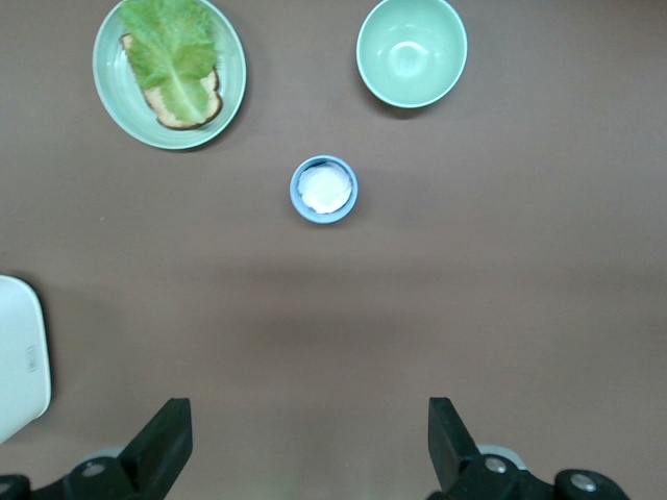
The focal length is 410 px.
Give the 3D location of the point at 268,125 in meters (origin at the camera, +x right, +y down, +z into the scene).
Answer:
(-0.095, -0.180, 0.561)

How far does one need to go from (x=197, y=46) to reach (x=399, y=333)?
19.10 inches

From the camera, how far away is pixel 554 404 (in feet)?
2.090

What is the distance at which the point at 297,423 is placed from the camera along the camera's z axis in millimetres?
646

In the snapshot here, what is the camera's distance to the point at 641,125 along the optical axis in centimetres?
55.7

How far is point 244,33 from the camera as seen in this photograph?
0.539m

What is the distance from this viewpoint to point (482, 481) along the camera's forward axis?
97mm

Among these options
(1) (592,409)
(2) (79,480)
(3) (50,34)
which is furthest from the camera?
(1) (592,409)

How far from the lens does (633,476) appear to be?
25.97 inches

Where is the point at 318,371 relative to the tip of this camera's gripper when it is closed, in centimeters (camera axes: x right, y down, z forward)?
(-1.8, 12.0, 46.5)

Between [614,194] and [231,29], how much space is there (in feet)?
1.879

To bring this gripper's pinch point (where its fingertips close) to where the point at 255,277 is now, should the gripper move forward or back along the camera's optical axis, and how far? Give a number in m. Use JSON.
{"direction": "forward", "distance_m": 0.438}

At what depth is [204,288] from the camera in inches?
23.85

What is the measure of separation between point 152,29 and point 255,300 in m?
0.386

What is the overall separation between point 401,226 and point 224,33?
13.90 inches

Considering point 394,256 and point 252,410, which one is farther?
point 252,410

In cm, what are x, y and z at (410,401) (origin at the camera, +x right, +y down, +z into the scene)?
(11.6, 23.3, 63.7)

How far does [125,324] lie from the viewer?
61.8 cm

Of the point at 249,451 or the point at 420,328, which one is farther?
the point at 249,451

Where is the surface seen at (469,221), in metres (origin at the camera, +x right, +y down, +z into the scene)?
(0.192, -0.048, 0.584)

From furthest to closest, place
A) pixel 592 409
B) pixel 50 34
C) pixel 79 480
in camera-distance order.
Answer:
pixel 592 409 → pixel 50 34 → pixel 79 480

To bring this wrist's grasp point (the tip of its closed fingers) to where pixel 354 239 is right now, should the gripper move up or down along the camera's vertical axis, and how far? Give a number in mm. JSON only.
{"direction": "up", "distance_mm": 85}

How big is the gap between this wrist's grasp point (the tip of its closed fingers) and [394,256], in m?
0.445

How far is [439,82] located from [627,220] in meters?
0.343

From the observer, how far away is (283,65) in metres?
0.546

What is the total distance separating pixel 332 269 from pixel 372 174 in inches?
5.86
